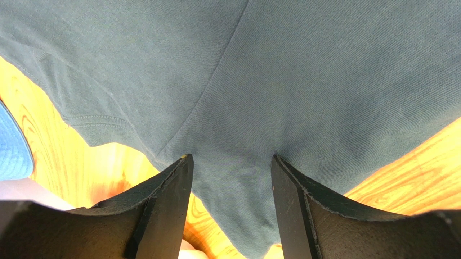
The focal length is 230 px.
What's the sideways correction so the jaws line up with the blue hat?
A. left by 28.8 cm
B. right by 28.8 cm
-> A
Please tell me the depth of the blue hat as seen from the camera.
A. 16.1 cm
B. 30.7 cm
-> B
